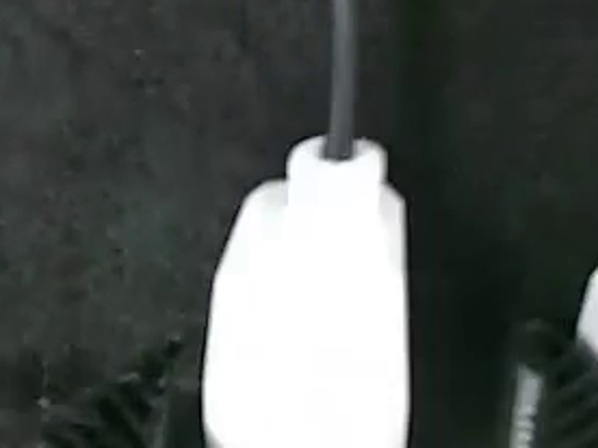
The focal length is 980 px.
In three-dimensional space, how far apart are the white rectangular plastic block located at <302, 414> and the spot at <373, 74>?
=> 1.6 inches
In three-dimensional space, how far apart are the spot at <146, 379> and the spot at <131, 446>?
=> 0.4 inches
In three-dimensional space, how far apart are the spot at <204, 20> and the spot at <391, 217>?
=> 1.2 inches
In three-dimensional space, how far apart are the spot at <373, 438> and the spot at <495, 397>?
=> 1.4 inches
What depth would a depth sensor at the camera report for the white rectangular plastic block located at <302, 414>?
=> 4.1 inches
